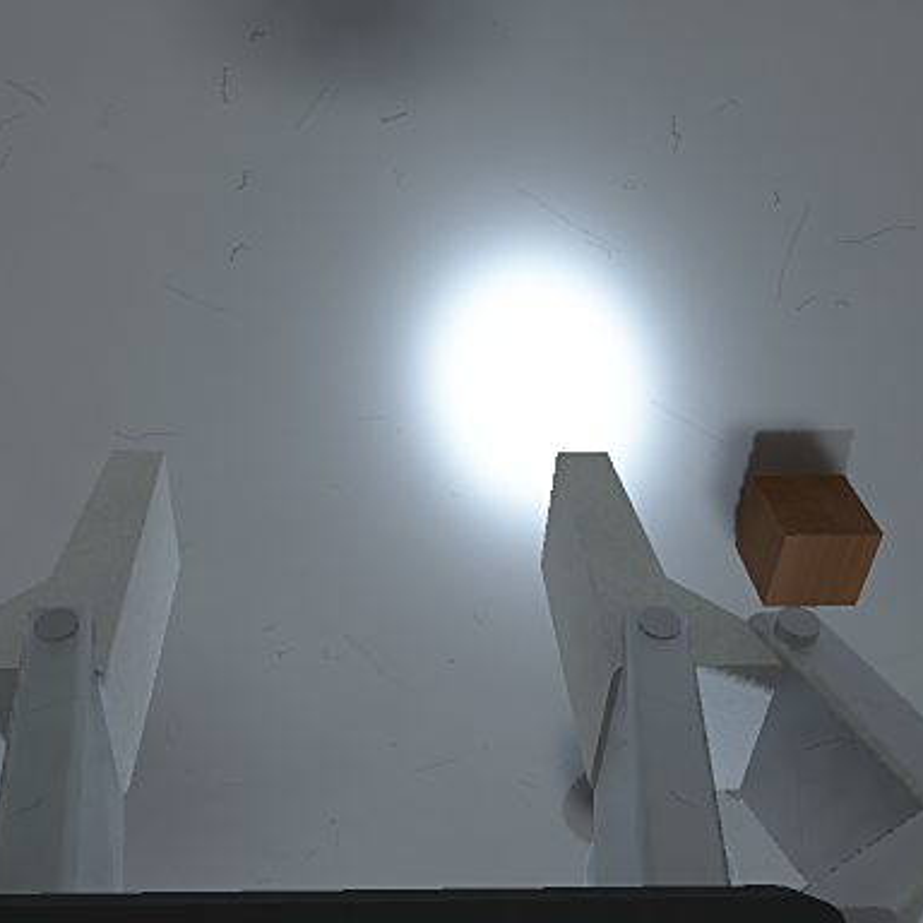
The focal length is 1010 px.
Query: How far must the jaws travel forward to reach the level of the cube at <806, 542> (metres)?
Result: around 0.101 m
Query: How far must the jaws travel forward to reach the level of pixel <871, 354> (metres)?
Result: around 0.129 m
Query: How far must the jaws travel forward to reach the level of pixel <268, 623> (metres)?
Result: around 0.127 m
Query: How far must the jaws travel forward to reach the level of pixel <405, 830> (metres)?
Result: around 0.128 m
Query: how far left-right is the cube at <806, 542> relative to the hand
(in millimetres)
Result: 123 mm to the right
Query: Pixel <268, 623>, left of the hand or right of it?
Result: left
